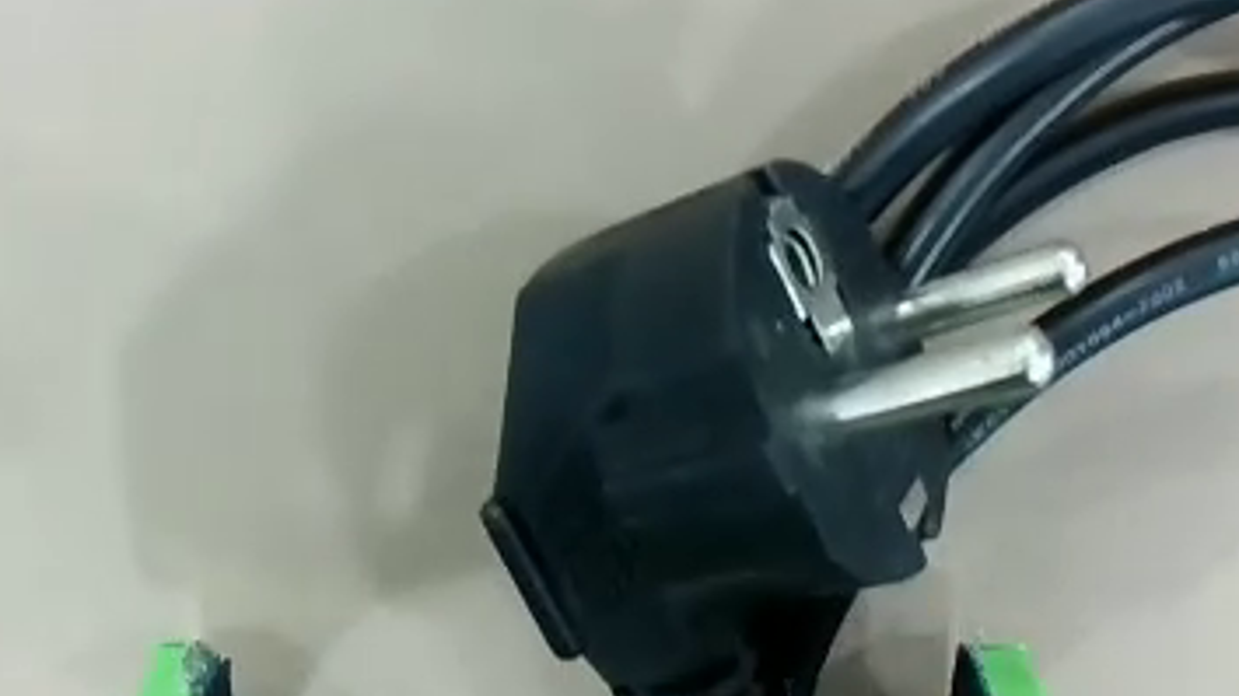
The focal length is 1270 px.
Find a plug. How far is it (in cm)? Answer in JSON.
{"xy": [733, 393], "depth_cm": 9.7}
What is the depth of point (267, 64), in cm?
13.2
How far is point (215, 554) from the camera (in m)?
0.149
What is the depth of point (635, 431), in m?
0.102
